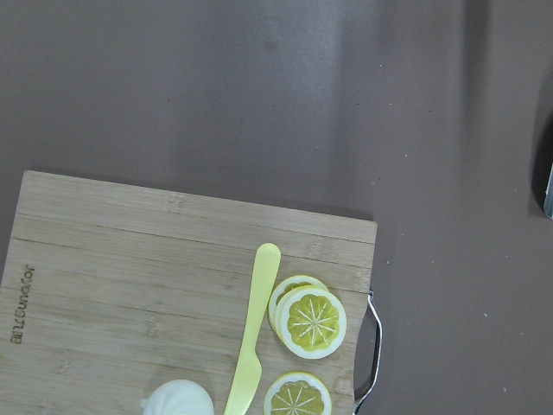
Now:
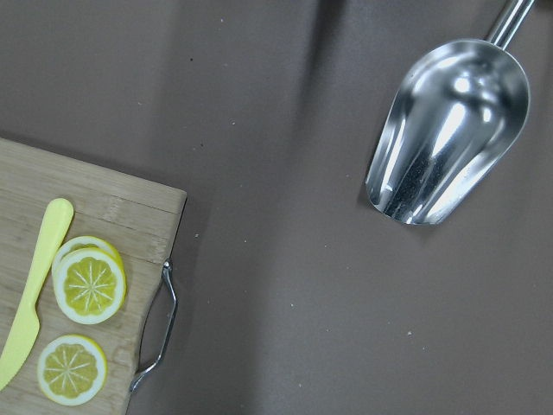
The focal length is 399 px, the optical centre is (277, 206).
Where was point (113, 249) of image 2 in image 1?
[323, 284]
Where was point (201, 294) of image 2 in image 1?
[400, 317]
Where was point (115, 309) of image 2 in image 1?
[340, 340]
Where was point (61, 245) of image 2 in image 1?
[274, 287]
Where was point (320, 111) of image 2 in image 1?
[481, 135]
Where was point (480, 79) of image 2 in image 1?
out of view
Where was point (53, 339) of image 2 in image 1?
[275, 379]
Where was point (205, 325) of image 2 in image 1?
[407, 346]
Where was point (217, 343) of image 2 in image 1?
[421, 361]
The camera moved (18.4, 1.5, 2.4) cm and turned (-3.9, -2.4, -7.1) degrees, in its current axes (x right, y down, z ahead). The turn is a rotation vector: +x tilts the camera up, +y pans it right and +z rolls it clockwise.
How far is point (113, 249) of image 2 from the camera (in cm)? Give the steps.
Match in image 1: (323, 284)
Lens distortion: small
Corrected for the turn = (323, 284) rotated by (3.9, 2.4, 7.1) degrees = (331, 263)
Shift in x = 331 - 113 = 218 px
Pixels from centre = 331 - 277 = 54 px
Depth = (focal length * move right - pixels from centre * move ahead) / shift = (399 * 18.4 - 54 * 2.4) / 218 = (7341.6 - 129.6) / 218 = 7212 / 218 = 33.1 cm
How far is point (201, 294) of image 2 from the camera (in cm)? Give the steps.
Match in image 1: (400, 317)
Lens distortion: small
Corrected for the turn = (400, 317) rotated by (3.9, 2.4, 7.1) degrees = (403, 305)
Shift in x = 403 - 201 = 202 px
Pixels from centre = 403 - 277 = 126 px
Depth = (focal length * move right - pixels from centre * move ahead) / shift = (399 * 18.4 - 126 * 2.4) / 202 = (7341.6 - 302.4) / 202 = 7039.2 / 202 = 34.8 cm
